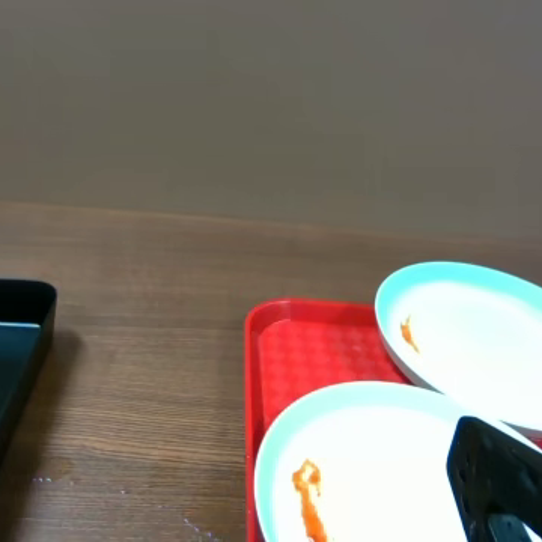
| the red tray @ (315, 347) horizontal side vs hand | Right |
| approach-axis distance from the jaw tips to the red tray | 0.259m |
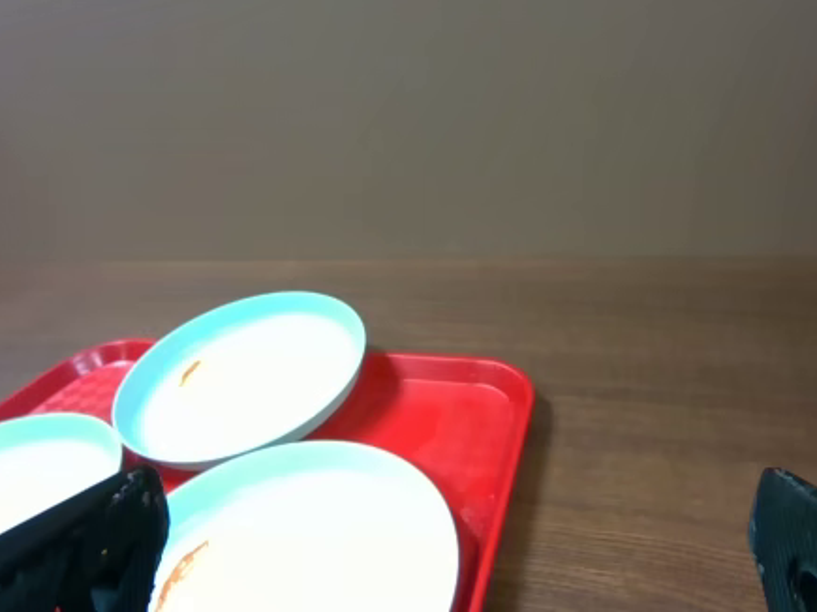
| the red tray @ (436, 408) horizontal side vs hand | Left |
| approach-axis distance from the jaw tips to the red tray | 0.264m |
